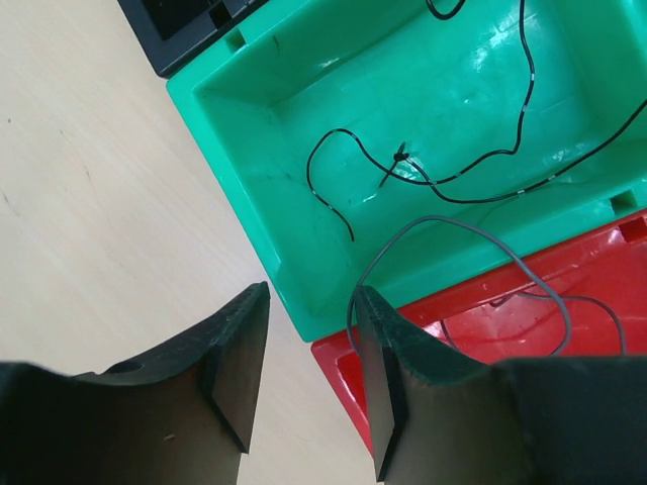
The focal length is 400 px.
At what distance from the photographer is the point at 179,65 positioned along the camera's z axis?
5.96 inches

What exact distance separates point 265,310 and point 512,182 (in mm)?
141

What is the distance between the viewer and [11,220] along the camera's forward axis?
0.294m

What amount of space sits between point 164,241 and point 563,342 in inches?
9.81

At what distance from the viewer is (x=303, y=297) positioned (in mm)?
162

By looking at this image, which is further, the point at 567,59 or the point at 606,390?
the point at 567,59

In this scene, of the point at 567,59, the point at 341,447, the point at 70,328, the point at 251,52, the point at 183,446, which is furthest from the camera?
the point at 70,328

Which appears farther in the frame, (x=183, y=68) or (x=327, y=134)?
(x=327, y=134)

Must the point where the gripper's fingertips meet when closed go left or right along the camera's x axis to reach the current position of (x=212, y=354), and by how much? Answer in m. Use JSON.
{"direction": "left", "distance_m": 0.018}

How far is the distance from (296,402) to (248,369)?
0.573 feet

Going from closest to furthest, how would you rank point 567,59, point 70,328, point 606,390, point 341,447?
point 606,390 < point 567,59 < point 341,447 < point 70,328

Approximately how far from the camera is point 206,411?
0.074 m

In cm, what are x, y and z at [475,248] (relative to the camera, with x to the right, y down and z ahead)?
(5.3, 0.0, 14.0)

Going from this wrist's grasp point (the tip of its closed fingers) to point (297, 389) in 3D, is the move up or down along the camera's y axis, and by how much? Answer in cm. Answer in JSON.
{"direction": "down", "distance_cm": 7.9}

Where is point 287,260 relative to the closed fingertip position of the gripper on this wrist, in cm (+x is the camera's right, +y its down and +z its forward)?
(-1.0, -1.1, 1.1)

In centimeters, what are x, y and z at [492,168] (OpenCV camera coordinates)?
(8.5, -4.1, 20.0)

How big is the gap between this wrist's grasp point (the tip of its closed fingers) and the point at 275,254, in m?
0.022

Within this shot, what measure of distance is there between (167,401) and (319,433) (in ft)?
0.789

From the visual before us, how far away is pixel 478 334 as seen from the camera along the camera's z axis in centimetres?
22.3

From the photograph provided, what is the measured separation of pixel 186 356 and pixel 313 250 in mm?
113

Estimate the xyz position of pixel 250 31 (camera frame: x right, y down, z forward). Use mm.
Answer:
(-27, -78, 141)

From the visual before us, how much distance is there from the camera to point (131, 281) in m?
0.279

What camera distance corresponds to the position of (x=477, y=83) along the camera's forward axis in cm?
19.3

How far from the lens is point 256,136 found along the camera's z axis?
0.187 metres

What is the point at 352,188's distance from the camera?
22.0 centimetres

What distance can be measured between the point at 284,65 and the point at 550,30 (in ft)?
0.407

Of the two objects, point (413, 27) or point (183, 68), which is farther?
point (413, 27)
